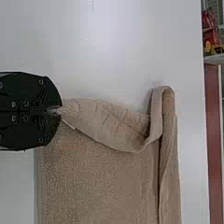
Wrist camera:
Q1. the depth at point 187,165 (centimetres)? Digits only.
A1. 44.6

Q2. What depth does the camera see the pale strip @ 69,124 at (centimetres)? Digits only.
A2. 25.7

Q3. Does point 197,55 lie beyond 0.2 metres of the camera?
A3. Yes

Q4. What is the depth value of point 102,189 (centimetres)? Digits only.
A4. 29.6

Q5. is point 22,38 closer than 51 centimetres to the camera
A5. Yes

